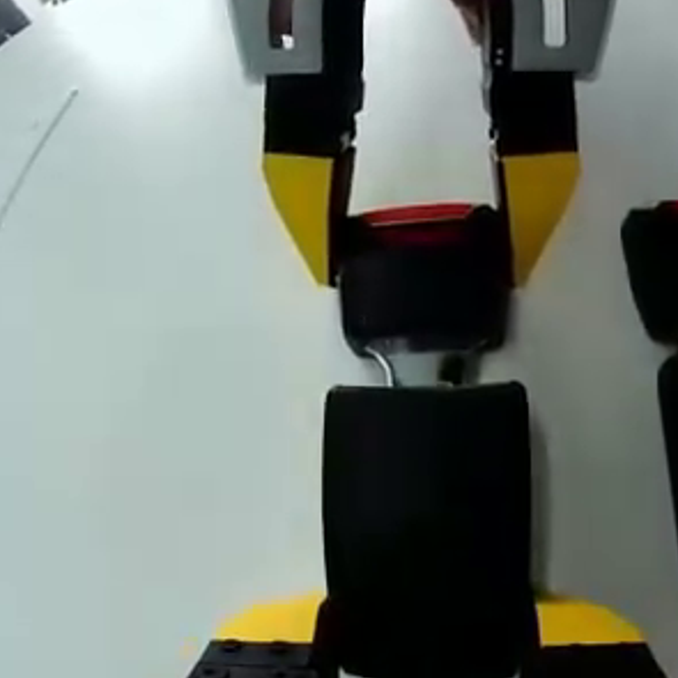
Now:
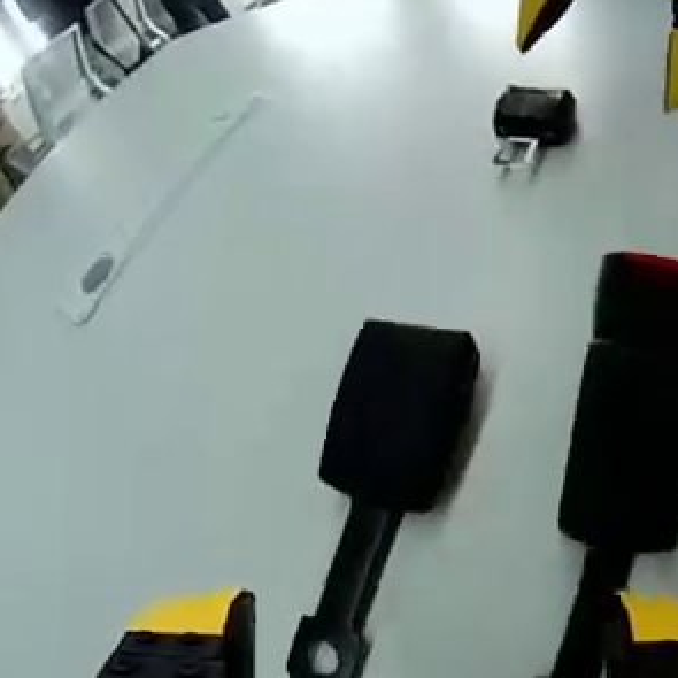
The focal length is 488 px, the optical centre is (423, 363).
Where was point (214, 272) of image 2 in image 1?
[54, 343]
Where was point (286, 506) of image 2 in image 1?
out of view
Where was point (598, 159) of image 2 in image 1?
hidden
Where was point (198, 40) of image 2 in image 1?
[1, 54]
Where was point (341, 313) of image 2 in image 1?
[253, 370]
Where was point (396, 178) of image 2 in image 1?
hidden
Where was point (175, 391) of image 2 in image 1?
[57, 541]
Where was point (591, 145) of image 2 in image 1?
hidden
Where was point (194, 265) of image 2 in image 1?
[26, 338]
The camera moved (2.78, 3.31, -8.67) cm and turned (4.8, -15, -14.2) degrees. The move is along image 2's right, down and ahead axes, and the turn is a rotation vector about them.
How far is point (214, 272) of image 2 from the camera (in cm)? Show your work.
Same point in image 1: (54, 343)
Lens distortion: too large to triangulate
Depth ≈ 29.7 cm
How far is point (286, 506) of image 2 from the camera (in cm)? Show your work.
Same point in image 1: out of view, so can't triangulate
Depth ≈ 20.5 cm
